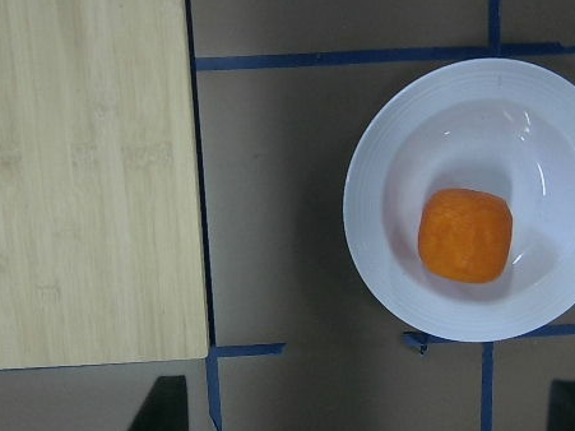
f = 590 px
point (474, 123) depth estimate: 45.7 centimeters.
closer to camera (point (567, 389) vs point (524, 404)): Point (567, 389).
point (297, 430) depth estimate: 52.5 centimeters.
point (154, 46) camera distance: 44.3 centimeters.
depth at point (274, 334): 50.5 centimeters.
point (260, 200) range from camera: 48.0 centimeters.
